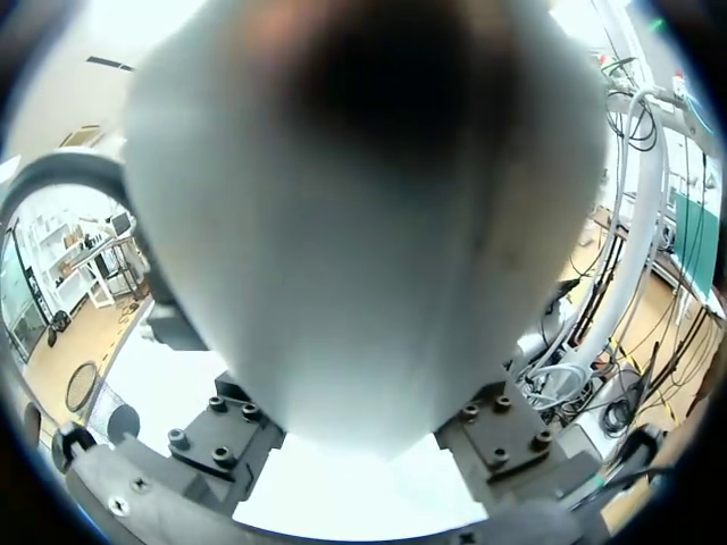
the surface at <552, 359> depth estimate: 69 cm
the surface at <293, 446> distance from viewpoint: 17 cm
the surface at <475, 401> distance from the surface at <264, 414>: 7 cm
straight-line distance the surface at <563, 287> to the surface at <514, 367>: 41 cm
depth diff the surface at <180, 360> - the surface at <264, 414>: 21 cm
